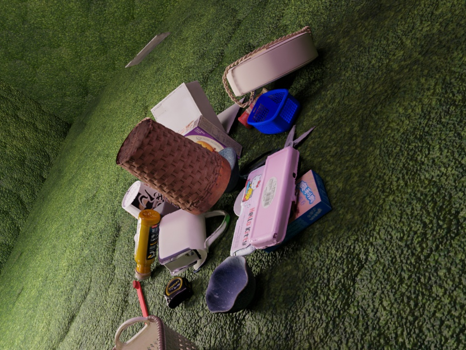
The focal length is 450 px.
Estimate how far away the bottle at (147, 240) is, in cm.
110.5
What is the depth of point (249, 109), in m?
1.111
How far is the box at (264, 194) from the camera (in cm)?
83.5
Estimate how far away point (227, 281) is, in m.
0.778
